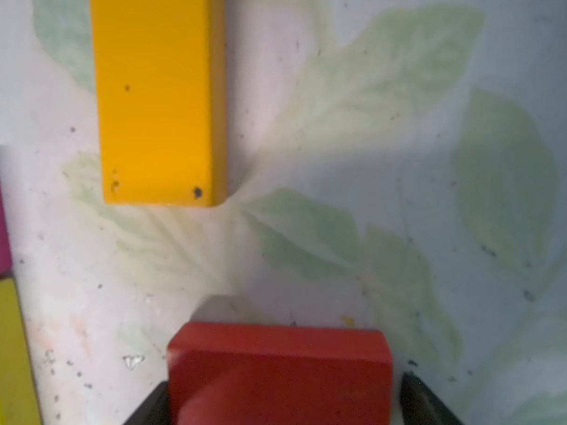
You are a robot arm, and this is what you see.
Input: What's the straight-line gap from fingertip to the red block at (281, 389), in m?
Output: approx. 0.014 m
